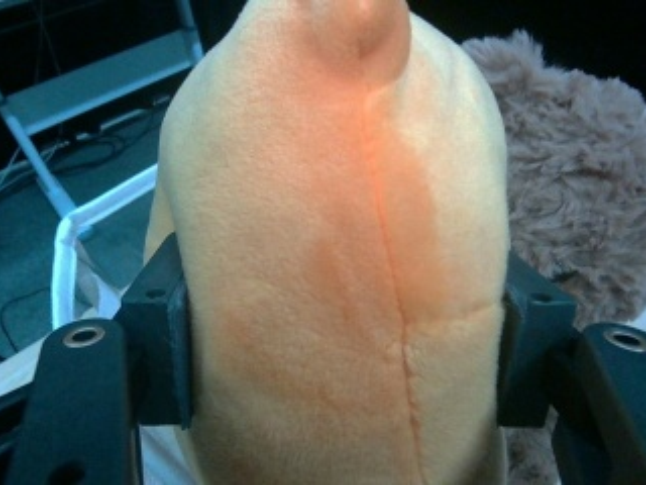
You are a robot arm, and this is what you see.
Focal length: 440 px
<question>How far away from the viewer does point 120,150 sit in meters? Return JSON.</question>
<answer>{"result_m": 1.83}</answer>
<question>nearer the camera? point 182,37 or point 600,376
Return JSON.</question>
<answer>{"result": "point 600,376"}</answer>
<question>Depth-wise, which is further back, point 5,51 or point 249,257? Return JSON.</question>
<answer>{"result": "point 5,51"}</answer>
